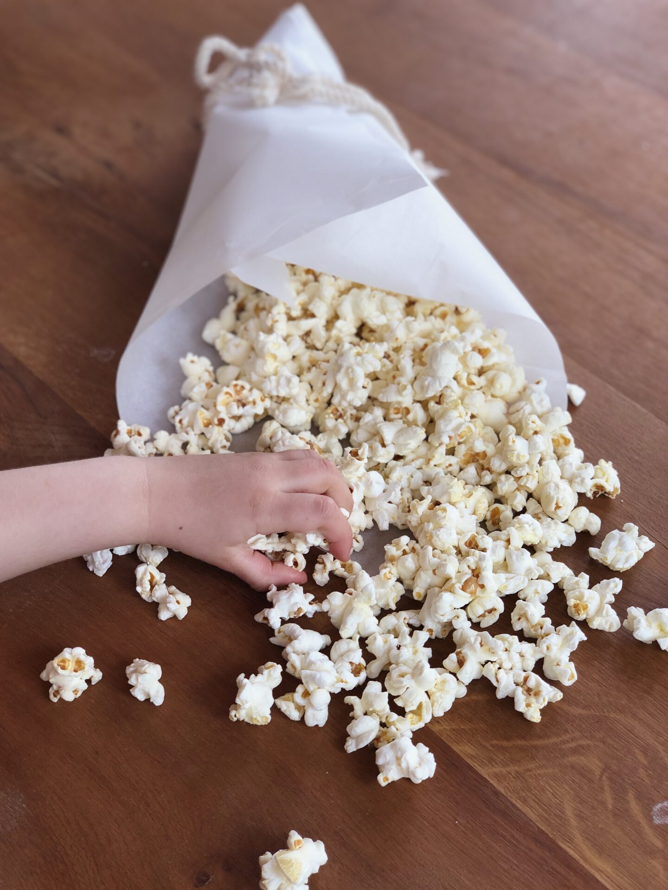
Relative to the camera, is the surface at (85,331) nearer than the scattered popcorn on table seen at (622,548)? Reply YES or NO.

NO

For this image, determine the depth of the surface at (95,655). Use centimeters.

54.9 centimeters

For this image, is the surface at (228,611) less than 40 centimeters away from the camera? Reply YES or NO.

NO

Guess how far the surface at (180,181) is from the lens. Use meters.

0.779 meters

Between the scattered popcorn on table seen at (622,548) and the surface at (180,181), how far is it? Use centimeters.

37.3 centimeters

